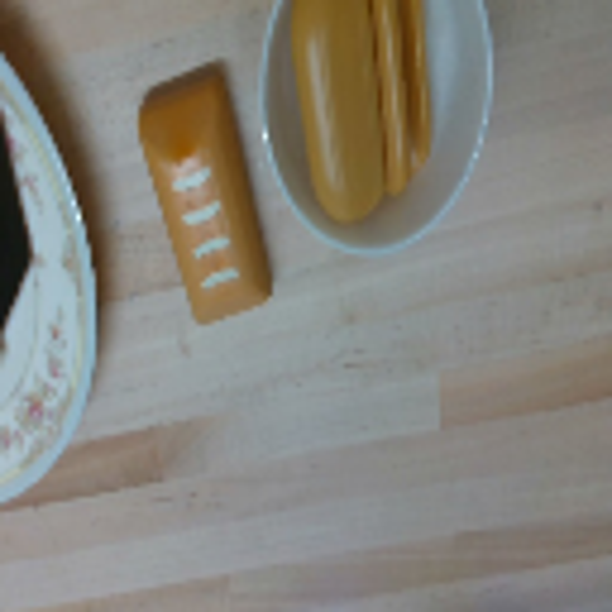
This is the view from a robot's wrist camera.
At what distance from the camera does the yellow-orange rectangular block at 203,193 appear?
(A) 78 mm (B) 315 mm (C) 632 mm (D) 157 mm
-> (B) 315 mm
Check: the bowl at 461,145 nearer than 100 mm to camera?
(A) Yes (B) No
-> (B) No
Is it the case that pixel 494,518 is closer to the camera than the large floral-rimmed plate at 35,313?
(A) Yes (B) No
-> (B) No
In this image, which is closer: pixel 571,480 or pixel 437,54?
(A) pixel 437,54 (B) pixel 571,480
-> (A) pixel 437,54
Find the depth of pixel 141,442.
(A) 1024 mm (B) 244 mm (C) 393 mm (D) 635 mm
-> (C) 393 mm
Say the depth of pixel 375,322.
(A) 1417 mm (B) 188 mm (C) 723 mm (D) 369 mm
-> (D) 369 mm
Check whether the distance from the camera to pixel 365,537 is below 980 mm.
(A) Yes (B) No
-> (A) Yes
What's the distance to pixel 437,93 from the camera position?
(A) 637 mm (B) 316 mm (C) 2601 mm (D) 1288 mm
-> (B) 316 mm
